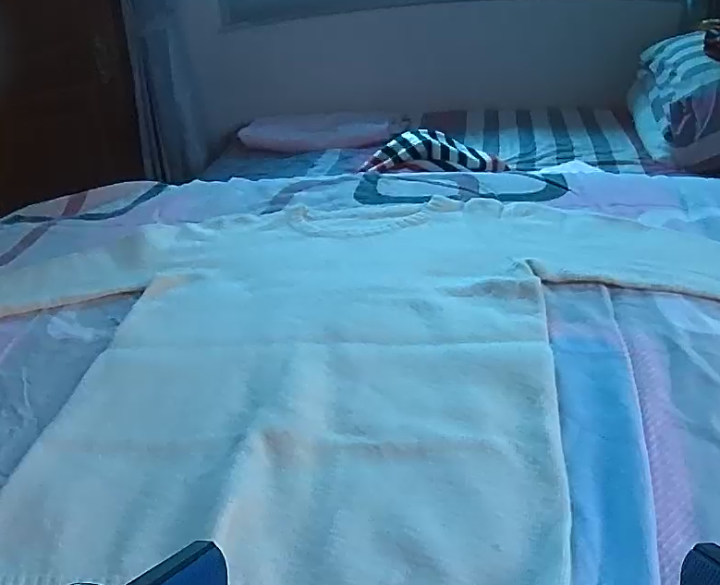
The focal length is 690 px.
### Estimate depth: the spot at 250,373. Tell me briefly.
About 51.5 cm.

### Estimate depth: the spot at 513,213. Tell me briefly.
About 73.7 cm.

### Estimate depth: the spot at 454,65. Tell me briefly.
About 227.1 cm.

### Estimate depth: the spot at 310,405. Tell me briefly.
About 46.8 cm.

